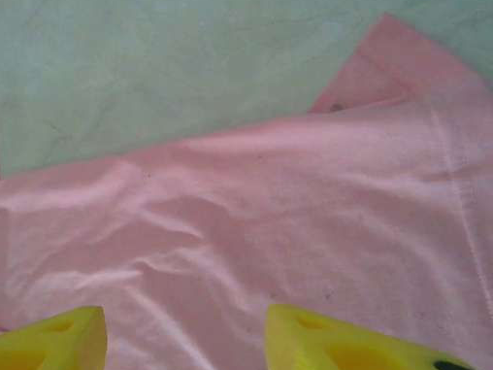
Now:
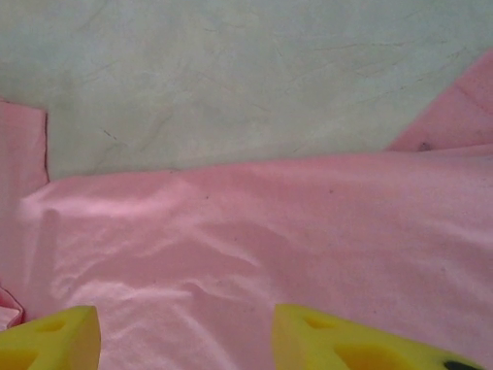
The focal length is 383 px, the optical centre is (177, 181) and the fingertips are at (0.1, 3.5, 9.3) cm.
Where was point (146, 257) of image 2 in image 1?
[97, 243]
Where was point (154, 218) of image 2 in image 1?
[102, 203]
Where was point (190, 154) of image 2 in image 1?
[132, 138]
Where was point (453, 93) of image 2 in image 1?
[355, 58]
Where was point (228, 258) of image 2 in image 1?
[173, 233]
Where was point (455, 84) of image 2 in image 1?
[356, 50]
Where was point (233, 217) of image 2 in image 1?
[175, 192]
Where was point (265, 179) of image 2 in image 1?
[201, 152]
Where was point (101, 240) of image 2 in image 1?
[53, 232]
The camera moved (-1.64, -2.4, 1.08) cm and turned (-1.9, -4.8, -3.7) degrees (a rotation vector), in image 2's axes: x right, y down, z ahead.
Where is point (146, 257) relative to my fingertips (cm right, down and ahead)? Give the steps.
In image 1: (97, 243)
Lens distortion: small
Corrected for the turn = (97, 243) rotated by (1.9, 4.8, 3.7) degrees = (127, 225)
Parallax in y = 225 - 257 = -32 px
Pixels from centre = 225 - 181 = 44 px
Depth = (focal length * move down - pixels from centre * move ahead) / parallax = (383 * (-2.4) - 44 * 1.08) / (-32) = (-919.2 - 47.52) / (-32) = -966.72 / (-32) = 30.2 cm
Right of the camera = (x - centre x) * depth / focal length = (146 - 177) * 30.2 / 383 = -2.4 cm
Down from the camera = (y - centre y) * depth / focal length = (257 - 181) * 30.2 / 383 = 6.0 cm
Offset = (right, down, depth) - fingertips = (-2.4, 6.0, 30.2) - (0.1, 3.5, 9.3) = (-2.5, 2.5, 20.9) cm
Between the fingers? no
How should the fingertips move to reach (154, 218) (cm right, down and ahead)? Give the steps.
In image 1: (102, 203)
Lens distortion: small
Corrected for the turn = (102, 203) rotated by (1.9, 4.8, 3.7) degrees = (134, 186)
Parallax in y = 186 - 218 = -32 px
Pixels from centre = 186 - 181 = 5 px
Depth = (focal length * move down - pixels from centre * move ahead) / parallax = (383 * (-2.4) - 5 * 1.08) / (-32) = (-919.2 - 5.4) / (-32) = -924.6 / (-32) = 28.9 cm
Right of the camera = (x - centre x) * depth / focal length = (154 - 177) * 28.9 / 383 = -1.7 cm
Down from the camera = (y - centre y) * depth / focal length = (218 - 181) * 28.9 / 383 = 2.8 cm
Offset = (right, down, depth) - fingertips = (-1.7, 2.8, 28.9) - (0.1, 3.5, 9.3) = (-1.8, -0.7, 19.6) cm
Between the fingers? no
